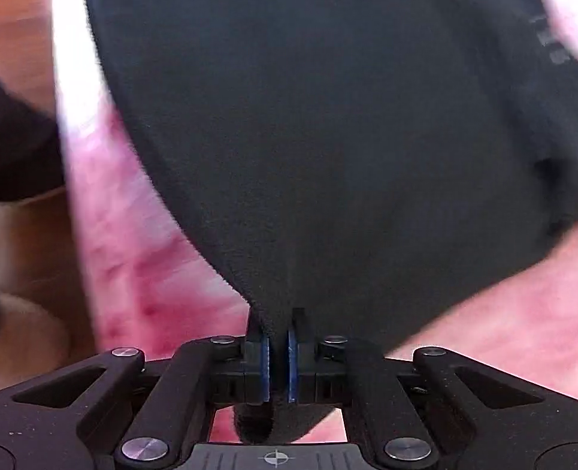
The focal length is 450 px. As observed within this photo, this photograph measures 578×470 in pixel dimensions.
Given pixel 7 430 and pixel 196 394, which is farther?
pixel 196 394

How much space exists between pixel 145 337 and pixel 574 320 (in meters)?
0.340

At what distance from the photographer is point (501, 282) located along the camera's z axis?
30.5 centimetres

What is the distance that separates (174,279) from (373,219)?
12.1 centimetres

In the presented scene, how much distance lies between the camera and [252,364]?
0.096 meters

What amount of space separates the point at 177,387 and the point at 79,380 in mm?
21

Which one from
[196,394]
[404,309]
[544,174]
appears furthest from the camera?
[544,174]

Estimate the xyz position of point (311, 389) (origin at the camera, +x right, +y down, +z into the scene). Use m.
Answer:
(0.005, 0.034, 0.094)

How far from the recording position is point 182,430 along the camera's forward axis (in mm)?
63

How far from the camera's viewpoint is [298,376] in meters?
0.094

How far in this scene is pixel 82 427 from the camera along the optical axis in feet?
0.198

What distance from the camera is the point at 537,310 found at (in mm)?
313

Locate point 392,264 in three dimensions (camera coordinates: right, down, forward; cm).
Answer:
(6.2, 1.8, 26.6)

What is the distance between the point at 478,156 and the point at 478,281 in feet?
0.320

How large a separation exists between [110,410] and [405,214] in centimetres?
23.7

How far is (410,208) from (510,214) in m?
0.108

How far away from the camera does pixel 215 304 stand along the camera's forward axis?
0.227 metres

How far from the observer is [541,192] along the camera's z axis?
0.352 meters

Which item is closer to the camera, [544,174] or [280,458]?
[280,458]

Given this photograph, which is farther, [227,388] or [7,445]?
[227,388]

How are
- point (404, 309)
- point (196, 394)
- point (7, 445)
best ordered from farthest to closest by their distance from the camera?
point (404, 309) → point (196, 394) → point (7, 445)

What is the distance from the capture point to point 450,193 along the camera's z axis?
0.980 ft

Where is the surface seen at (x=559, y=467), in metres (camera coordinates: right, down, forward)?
(0.038, 0.033, 0.049)
